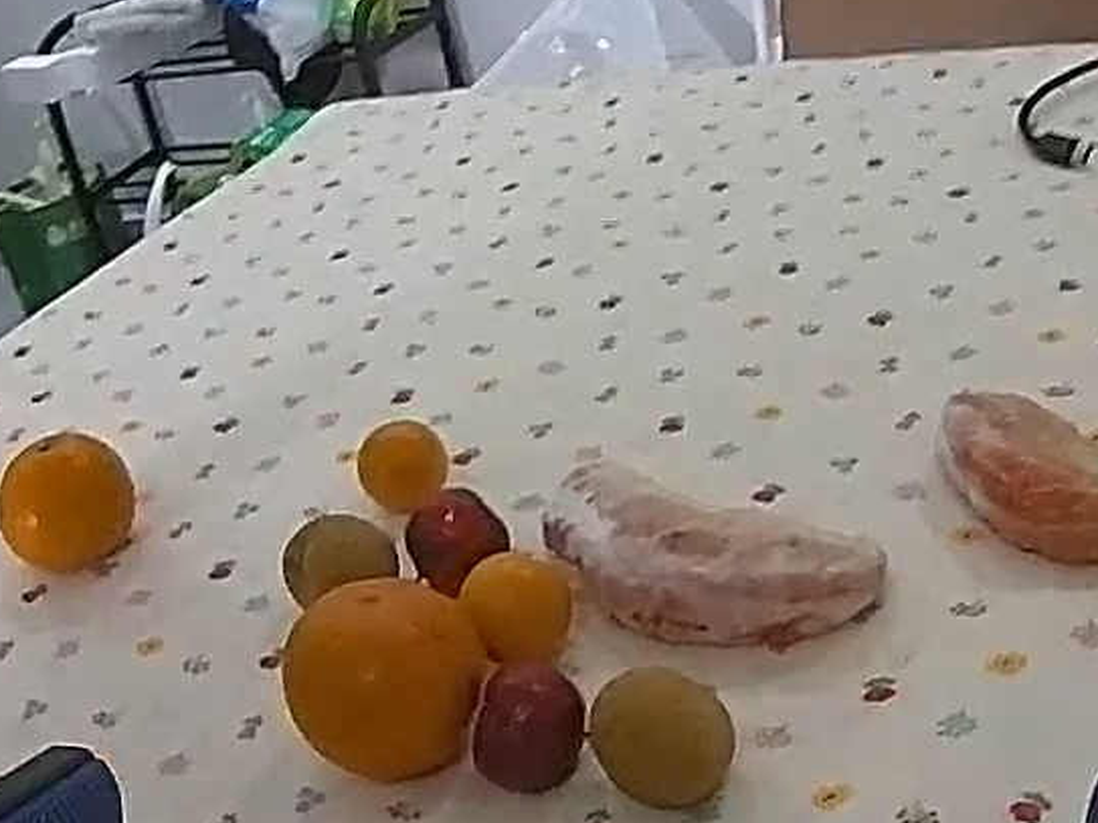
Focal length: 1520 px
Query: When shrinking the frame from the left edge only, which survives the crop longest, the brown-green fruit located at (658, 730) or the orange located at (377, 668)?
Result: the brown-green fruit
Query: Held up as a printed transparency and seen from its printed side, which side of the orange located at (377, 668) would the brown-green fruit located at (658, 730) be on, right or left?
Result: right
